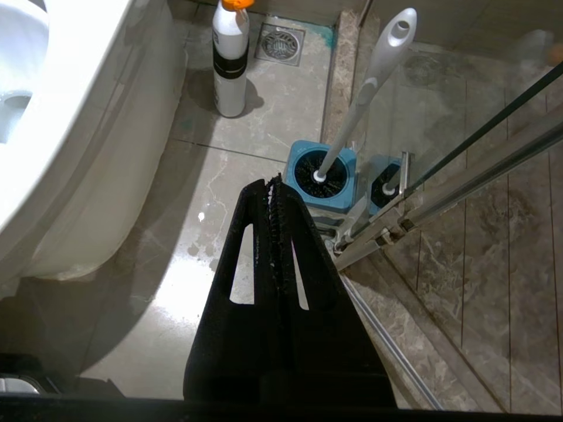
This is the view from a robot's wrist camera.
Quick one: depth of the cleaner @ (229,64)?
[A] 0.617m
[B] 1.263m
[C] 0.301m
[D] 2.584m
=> A
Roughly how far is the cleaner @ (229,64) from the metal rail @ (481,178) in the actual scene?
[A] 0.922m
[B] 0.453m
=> B
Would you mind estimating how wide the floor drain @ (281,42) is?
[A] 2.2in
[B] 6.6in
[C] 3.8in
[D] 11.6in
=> C
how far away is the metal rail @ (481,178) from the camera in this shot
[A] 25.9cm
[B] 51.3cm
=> A
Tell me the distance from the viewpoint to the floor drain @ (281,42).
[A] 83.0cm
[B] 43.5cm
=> A
